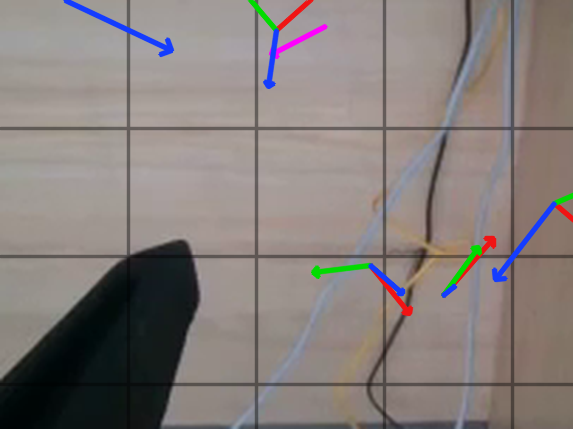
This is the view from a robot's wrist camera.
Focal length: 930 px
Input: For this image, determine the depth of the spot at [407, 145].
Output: ~969 mm
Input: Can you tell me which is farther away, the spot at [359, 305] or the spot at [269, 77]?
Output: the spot at [359, 305]
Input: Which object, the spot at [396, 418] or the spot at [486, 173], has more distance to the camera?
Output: the spot at [396, 418]
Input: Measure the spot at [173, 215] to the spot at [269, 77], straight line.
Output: ~216 mm
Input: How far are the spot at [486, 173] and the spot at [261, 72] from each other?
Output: ~252 mm
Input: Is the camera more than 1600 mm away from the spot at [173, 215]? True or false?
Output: false
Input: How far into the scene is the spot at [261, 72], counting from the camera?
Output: ~933 mm
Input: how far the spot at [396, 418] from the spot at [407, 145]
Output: ~458 mm
